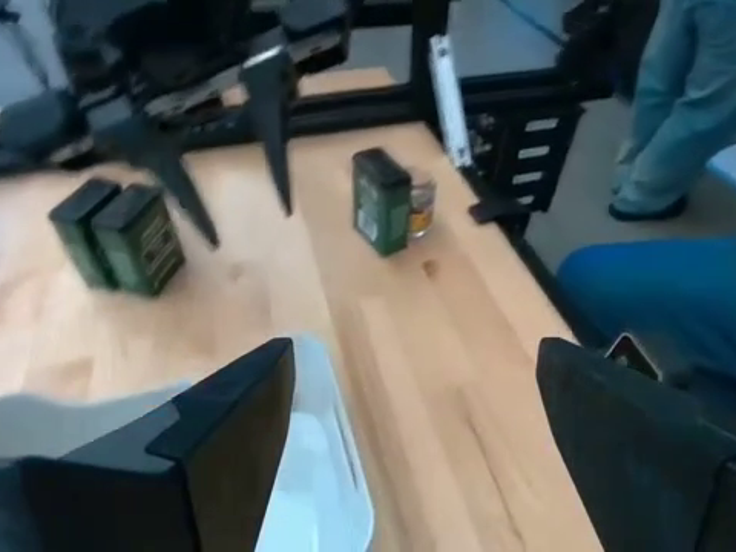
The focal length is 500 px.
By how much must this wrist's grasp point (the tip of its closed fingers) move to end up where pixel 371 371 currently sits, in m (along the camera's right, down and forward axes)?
(-0.007, 0.052, 0.265)

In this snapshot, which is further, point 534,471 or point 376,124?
point 376,124

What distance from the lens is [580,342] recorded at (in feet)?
1.30

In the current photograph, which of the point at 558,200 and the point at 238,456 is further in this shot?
the point at 558,200

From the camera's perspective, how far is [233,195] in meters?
0.53

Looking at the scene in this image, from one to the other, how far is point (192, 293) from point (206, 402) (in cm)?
37.9

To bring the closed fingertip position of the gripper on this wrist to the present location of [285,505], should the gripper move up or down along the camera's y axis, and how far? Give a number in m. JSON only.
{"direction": "down", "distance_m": 0.120}

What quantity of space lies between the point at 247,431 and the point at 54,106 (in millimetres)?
234

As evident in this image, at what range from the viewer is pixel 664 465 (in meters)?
0.07

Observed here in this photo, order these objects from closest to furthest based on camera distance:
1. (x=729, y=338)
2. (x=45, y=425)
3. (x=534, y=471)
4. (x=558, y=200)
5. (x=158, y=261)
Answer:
1. (x=45, y=425)
2. (x=534, y=471)
3. (x=158, y=261)
4. (x=729, y=338)
5. (x=558, y=200)

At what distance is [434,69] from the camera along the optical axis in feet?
1.91

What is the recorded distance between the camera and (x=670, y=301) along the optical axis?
2.249 feet

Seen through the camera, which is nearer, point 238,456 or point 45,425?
point 238,456

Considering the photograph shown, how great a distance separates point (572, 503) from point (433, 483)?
86 mm

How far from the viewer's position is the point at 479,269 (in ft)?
1.49

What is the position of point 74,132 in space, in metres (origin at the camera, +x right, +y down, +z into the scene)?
(-0.148, -0.072, 0.248)

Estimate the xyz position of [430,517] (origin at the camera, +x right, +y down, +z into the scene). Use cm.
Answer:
(3.8, 14.6, 29.8)

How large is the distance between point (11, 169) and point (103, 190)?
24.3 centimetres

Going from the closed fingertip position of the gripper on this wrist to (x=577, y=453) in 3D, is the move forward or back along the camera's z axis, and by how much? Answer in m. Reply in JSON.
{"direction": "back", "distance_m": 0.020}

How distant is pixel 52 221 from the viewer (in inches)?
14.89

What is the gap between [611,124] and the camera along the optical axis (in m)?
2.27

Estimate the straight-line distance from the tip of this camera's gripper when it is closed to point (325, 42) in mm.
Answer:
216

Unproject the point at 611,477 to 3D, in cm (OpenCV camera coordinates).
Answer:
(3.9, 3.3, 7.9)

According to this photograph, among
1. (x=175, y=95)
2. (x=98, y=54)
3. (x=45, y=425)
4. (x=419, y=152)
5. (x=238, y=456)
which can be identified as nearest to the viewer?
(x=238, y=456)

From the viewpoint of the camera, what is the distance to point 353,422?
0.34 metres

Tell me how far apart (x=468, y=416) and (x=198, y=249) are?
0.29 m

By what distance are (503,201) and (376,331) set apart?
214 mm
